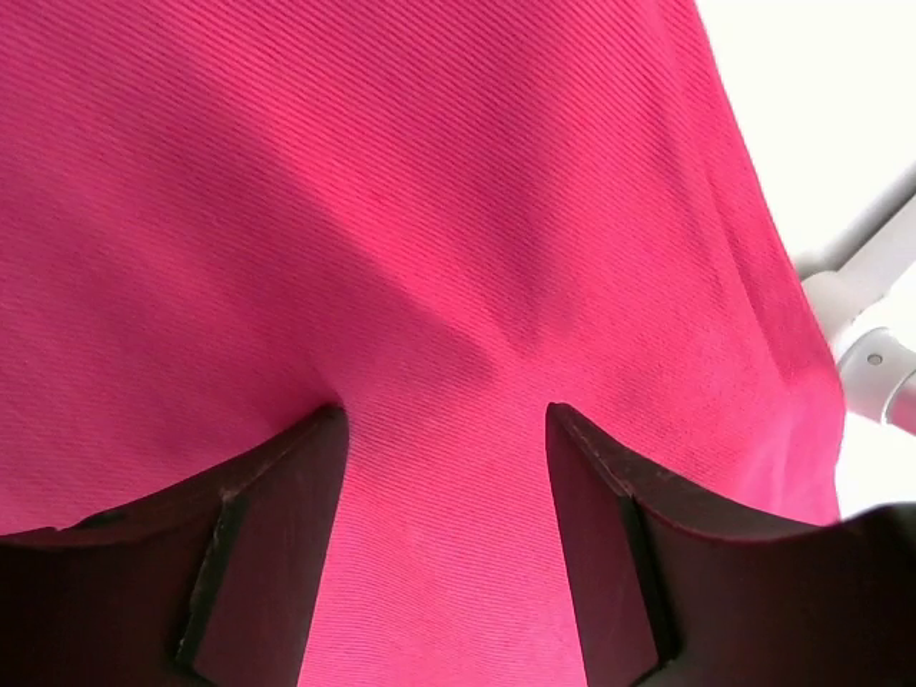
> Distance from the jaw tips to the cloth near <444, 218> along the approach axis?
0.029 m
